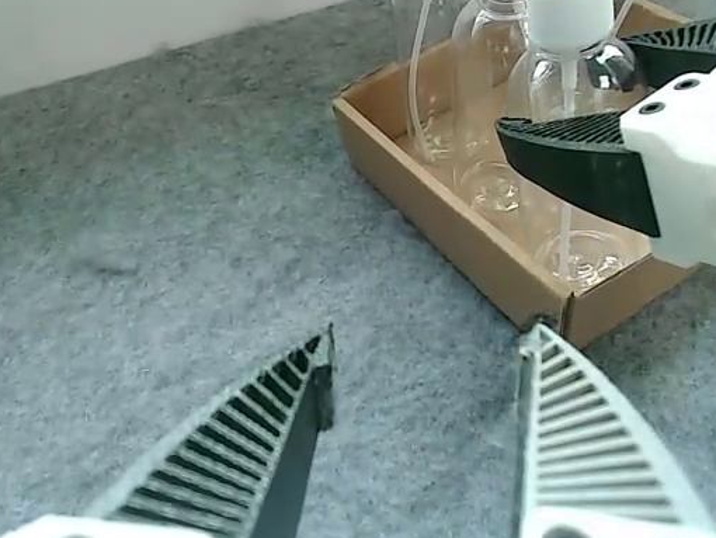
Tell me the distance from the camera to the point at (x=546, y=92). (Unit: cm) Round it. 19
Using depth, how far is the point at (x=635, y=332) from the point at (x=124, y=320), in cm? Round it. 21
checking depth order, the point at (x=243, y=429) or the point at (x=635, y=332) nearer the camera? point at (x=243, y=429)
